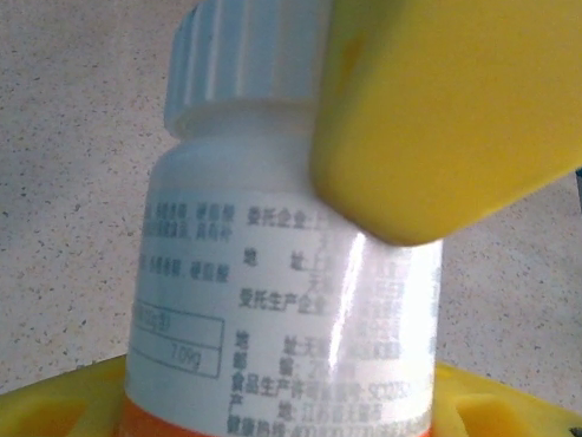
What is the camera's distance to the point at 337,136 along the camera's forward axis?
0.152ft

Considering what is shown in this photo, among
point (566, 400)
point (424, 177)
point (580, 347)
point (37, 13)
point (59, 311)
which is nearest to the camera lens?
point (424, 177)

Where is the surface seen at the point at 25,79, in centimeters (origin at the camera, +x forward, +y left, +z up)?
(39.2, 23.9, 12.5)

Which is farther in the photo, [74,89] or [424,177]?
[74,89]

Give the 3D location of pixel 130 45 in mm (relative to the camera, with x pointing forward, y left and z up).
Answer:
(473, 171, 184)

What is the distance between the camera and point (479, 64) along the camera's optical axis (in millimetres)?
40

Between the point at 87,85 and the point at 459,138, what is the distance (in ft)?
1.437

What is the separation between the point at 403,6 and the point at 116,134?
384 millimetres

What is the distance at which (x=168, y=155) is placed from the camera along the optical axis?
2.41 inches

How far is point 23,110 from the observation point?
0.368 metres

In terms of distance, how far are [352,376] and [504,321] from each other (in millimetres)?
376

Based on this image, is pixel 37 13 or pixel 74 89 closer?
pixel 74 89

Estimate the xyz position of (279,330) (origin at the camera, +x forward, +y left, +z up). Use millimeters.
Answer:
(51, 1, -12)

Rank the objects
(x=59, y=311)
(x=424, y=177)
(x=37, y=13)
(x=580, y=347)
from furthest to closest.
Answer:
(x=37, y=13)
(x=580, y=347)
(x=59, y=311)
(x=424, y=177)

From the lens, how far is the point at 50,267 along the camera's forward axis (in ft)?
0.948

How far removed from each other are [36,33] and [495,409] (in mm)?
514

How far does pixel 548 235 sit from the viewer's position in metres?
0.479

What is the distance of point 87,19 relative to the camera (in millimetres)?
481

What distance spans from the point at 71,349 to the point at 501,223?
1.315 ft

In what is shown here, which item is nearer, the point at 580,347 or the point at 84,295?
the point at 84,295

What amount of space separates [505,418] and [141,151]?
35.9 centimetres

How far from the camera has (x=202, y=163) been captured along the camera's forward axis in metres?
0.055

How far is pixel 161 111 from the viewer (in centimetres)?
42.0
